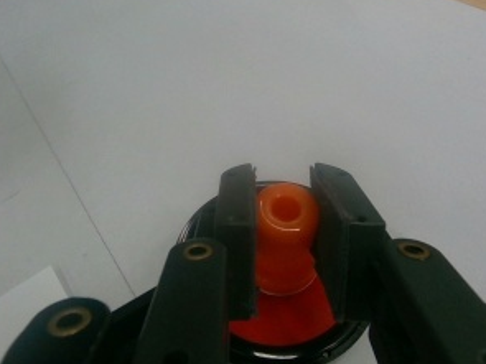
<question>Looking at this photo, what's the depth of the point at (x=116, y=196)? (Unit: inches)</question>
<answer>6.1 in</answer>
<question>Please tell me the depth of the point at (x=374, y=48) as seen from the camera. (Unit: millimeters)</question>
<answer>224 mm</answer>
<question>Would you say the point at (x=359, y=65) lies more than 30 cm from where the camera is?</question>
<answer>nope</answer>
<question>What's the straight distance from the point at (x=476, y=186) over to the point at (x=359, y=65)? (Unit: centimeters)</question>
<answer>10.0 cm</answer>
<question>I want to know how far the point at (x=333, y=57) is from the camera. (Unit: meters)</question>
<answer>0.220 m</answer>
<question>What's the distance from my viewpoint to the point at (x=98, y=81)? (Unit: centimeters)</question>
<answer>21.0 cm</answer>
